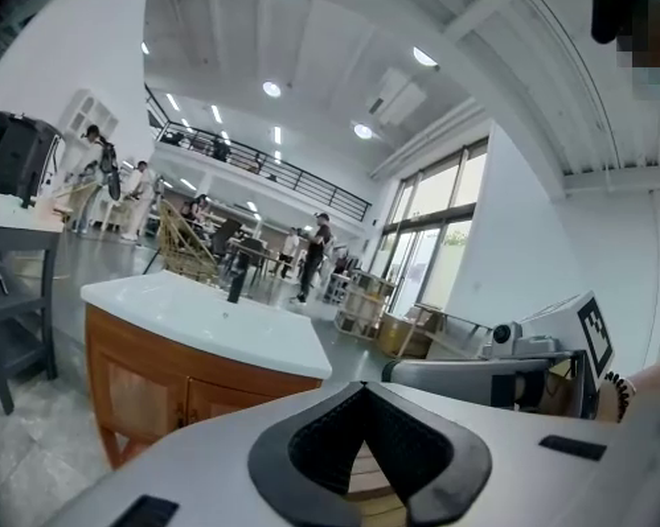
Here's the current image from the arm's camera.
[request] Taking depth into account, what's the distance between the surface at (463,318) and the surface at (483,153), in metres? Leave out the unit.
[reply] 3.4
[request] Work out whether the surface at (361,263) or the surface at (515,155) is the more distant one.
[reply] surface at (361,263)
[request] How much is the distance from the surface at (513,325) to the surface at (353,266), in metres? Leave out the unit.
[reply] 5.6
[request] Which of the two, the surface at (483,153) or the surface at (353,266), is further from the camera?
[reply] surface at (353,266)
[request] what depth is the surface at (463,318) at
[metres] Leave out the unit.
[reply] 2.1
[request] Out of the surface at (513,325) and the surface at (425,206), which is closer in?
[reply] surface at (513,325)
[request] Work out how far the surface at (361,263) is from the surface at (425,206). [metres] Leave out the unit.
[reply] 2.4
